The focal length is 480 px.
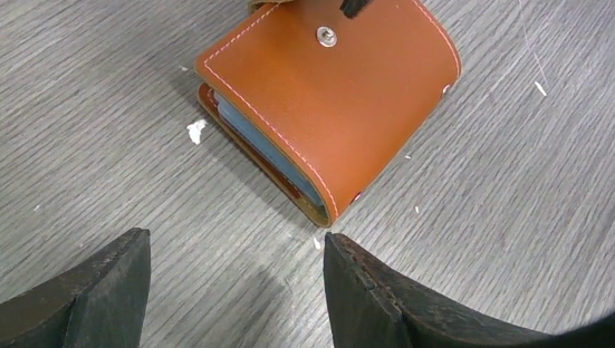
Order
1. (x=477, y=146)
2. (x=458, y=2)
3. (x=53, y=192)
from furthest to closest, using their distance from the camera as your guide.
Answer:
(x=458, y=2) → (x=477, y=146) → (x=53, y=192)

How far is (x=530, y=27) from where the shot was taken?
0.930 feet

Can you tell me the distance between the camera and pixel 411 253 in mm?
200

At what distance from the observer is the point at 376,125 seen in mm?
191

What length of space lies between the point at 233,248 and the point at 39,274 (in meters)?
0.065

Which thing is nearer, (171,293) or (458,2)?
(171,293)

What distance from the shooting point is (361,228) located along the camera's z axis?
19.5cm

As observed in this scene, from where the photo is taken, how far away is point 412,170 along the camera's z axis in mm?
215

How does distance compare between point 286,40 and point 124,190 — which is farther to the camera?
point 286,40

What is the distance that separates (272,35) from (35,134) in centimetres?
9.3

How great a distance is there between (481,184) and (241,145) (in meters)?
0.113

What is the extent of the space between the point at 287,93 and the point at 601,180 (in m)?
0.177

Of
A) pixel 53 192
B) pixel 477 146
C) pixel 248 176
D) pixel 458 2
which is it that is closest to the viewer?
pixel 53 192

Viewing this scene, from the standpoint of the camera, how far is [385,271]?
0.359 feet

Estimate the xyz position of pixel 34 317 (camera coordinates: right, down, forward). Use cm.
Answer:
(-4.6, 2.4, 7.6)

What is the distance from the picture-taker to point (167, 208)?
166 millimetres

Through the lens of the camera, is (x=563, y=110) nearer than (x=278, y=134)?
No

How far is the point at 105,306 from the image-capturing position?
9.5cm

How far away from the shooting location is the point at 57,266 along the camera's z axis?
5.70 inches

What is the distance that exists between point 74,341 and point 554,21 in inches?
11.92

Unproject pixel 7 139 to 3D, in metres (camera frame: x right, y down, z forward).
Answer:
(-0.102, -0.012, 0.152)

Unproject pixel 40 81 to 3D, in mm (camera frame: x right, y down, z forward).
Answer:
(-96, -33, 164)

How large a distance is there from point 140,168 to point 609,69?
0.269 metres
